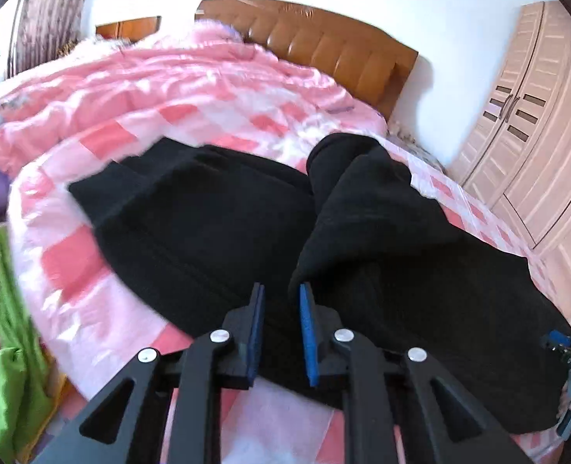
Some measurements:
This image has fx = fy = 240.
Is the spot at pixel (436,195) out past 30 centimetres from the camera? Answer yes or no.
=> yes
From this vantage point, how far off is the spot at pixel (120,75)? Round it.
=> roughly 45 centimetres
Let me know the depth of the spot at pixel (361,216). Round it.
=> roughly 15 centimetres
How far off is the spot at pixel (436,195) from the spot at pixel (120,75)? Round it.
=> roughly 84 centimetres
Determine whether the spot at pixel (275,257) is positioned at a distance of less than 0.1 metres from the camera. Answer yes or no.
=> no
